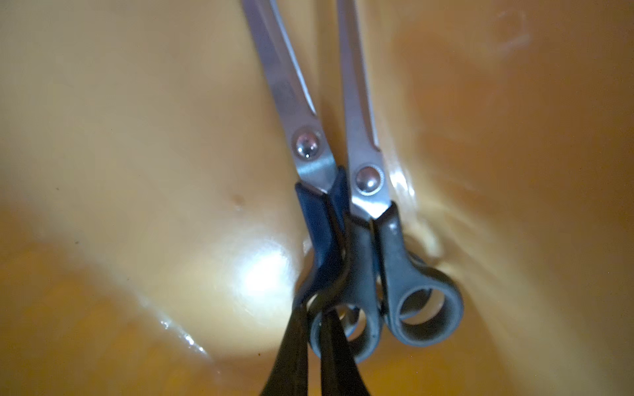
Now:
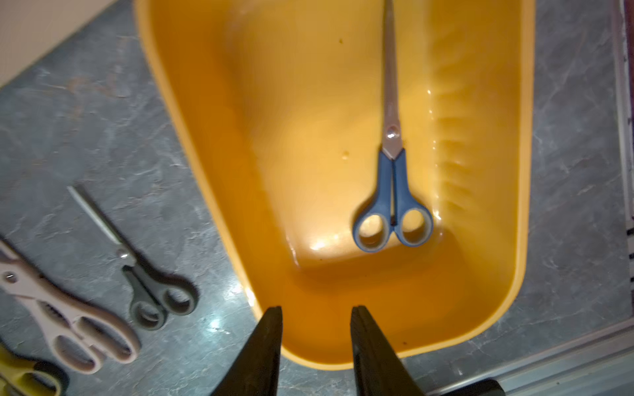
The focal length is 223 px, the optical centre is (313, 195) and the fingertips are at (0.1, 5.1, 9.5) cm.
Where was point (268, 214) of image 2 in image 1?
[135, 327]
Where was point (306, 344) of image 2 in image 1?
out of view
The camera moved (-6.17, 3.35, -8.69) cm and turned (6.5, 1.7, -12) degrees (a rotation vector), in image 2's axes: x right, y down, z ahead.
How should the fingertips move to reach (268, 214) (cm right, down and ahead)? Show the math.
Same point in image 1: (135, 327)
Lens distortion: small
Corrected for the turn = (135, 327) rotated by (-6.5, -1.7, 12) degrees = (82, 322)
Disparity in x = 82 − 268 = -186 px
Pixels from centre = 82 − 313 = -231 px
Depth = (focal length × move right − pixels from centre × move ahead) ÷ disparity = (223 × (-6.17) − (-231) × (-8.69)) ÷ (-186) = (-1375.91 − 2007.39) ÷ (-186) = -3383.3 ÷ (-186) = 18.2 cm
Right of the camera ≈ -3.7 cm
Down from the camera ≈ 1.4 cm
Offset = (right, down, depth) − fingertips = (-3.7, 1.4, 18.2) − (0.1, 5.1, 9.5) = (-3.8, -3.7, 8.7) cm
Is that point where the fingertips would close? no
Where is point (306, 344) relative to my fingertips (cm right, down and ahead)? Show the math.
Same point in image 1: out of view, so can't triangulate
Depth ≈ 15.6 cm
Right of the camera ≈ -0.5 cm
Down from the camera ≈ 9.8 cm
Offset = (right, down, depth) − fingertips = (-0.5, 9.8, 15.6) − (0.1, 5.1, 9.5) = (-0.6, 4.7, 6.1) cm
Is that point where the fingertips would close? no
